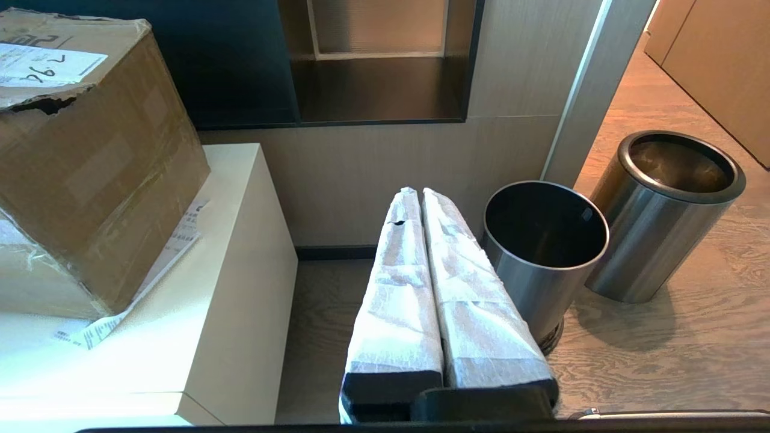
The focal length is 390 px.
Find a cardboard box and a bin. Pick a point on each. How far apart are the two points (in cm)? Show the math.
Cardboard box: at (105, 167), depth ≈ 33.9 cm
Bin: at (637, 200), depth ≈ 71.0 cm
Gap in the image plane ≈ 71.0 cm
Depth gap = 71.0 − 33.9 = 37.1 cm
Distance = √(gap in the image plane² + depth gap²) = √(71.0² + 37.1²) = 80.1 cm
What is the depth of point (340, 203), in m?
0.808
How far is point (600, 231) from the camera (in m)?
0.646
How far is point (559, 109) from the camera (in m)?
0.657
